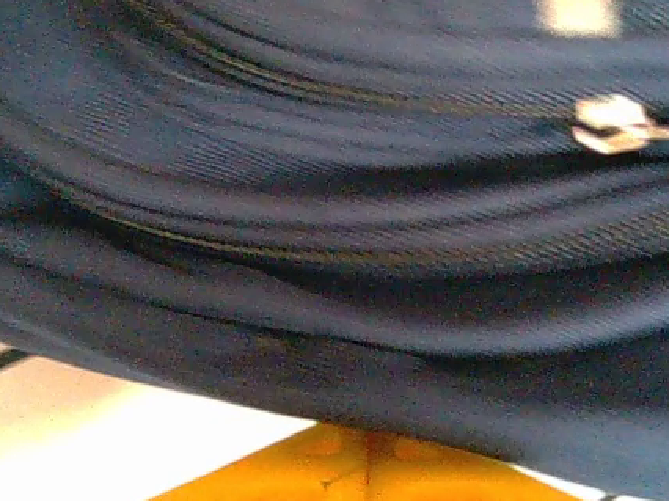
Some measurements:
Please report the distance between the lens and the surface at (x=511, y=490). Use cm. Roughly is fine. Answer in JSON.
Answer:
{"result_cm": 7}
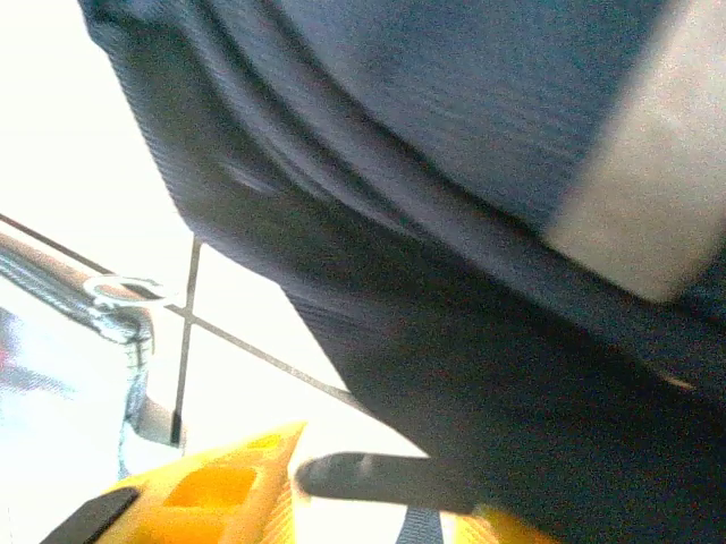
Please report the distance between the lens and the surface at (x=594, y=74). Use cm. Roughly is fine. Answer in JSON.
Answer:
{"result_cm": 8}
